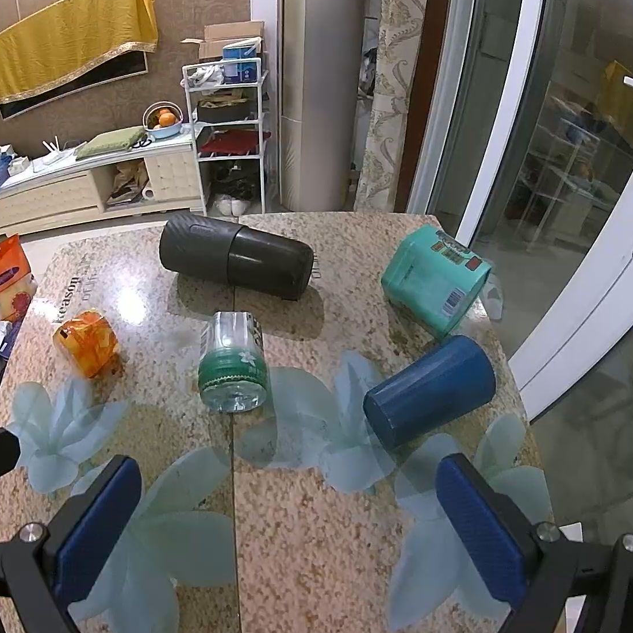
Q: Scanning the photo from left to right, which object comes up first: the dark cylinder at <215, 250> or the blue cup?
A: The dark cylinder
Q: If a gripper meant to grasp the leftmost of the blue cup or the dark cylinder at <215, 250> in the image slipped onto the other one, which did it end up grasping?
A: The blue cup
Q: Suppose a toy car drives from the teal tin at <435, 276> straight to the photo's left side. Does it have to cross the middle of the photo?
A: Yes
